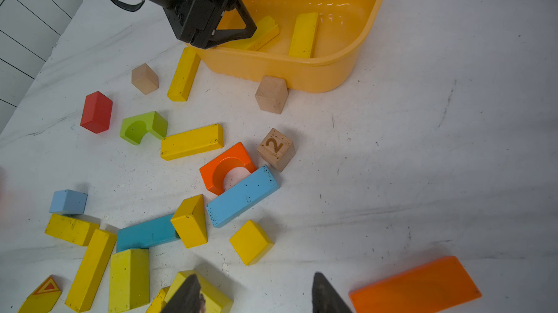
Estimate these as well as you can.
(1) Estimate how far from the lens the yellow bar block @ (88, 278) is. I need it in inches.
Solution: ~10.4 inches
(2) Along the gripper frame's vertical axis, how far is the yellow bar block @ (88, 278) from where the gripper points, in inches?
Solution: down 5.9 inches
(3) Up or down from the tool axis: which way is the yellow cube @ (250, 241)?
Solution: down
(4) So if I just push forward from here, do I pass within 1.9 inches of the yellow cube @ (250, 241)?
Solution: no
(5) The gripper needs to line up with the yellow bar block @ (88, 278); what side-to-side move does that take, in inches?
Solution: left 8.4 inches
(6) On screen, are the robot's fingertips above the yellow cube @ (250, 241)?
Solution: no
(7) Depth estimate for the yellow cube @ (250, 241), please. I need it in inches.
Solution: ~8.0 inches
